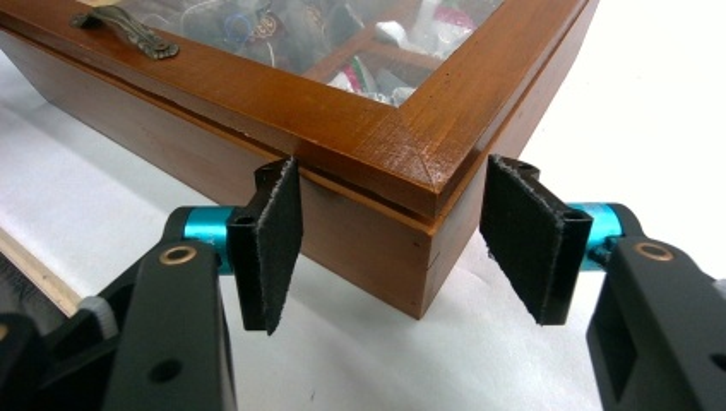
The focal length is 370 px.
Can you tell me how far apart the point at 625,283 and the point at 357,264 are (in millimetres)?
74

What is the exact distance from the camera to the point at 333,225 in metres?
0.105

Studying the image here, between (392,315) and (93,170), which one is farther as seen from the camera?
(93,170)

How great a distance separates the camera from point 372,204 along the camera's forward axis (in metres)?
0.092

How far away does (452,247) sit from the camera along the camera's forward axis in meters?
0.106

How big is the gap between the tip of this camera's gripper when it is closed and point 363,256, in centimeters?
1.2

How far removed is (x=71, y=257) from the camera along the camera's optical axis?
0.496ft

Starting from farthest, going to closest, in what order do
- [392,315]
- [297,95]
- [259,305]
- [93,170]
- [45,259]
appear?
[93,170] → [45,259] → [392,315] → [297,95] → [259,305]

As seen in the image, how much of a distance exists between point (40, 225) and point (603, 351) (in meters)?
0.211

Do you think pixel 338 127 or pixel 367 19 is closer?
pixel 338 127

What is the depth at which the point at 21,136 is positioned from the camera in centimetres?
20.6

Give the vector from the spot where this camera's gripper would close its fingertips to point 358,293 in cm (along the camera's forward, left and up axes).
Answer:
(2.0, 1.0, -2.5)

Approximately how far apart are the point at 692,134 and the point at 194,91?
8.38 inches

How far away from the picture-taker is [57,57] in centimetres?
15.4

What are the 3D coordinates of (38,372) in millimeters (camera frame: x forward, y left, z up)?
(51, 45, -23)

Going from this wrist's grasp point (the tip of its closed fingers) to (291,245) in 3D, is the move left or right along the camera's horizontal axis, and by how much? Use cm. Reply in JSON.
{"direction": "left", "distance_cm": 2.5}

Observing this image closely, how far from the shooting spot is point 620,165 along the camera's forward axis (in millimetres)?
163

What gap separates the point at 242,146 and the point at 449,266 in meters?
0.077

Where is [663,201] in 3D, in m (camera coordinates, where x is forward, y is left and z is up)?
(0.149, -0.121, 0.001)

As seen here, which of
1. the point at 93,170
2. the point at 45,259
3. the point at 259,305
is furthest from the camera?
the point at 93,170

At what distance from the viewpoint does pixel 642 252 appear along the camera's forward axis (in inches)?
2.70

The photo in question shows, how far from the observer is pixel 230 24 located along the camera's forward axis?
16.2 centimetres

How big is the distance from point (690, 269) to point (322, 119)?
0.079 metres

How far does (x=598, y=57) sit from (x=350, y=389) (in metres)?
0.229

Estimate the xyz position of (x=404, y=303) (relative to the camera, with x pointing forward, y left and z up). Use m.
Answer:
(0.121, -0.014, -0.032)

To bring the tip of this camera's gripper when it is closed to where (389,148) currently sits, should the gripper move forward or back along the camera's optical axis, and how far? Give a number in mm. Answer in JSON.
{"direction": "back", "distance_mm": 34}

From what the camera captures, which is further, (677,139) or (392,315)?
(677,139)
